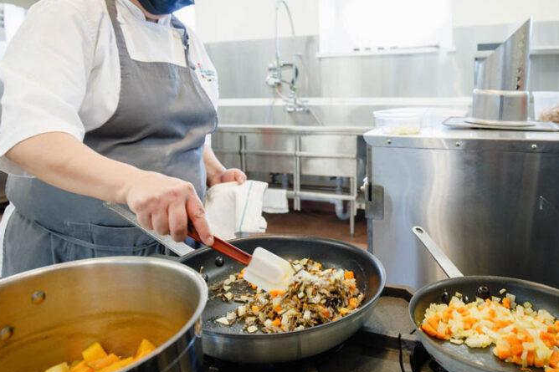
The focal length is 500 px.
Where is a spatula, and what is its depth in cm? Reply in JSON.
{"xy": [254, 262], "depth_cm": 75.7}
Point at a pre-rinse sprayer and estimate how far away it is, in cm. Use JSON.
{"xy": [279, 68], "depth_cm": 387.1}
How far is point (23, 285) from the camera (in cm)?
56.4
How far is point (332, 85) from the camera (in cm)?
376.3
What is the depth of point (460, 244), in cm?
145.0
